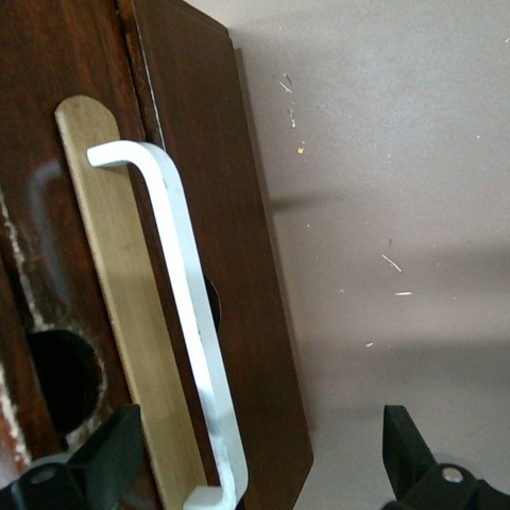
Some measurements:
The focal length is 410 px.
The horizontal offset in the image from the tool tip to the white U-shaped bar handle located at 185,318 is 1 in left.
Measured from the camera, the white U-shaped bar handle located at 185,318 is 6 in away.
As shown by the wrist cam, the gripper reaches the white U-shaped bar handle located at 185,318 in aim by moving up.
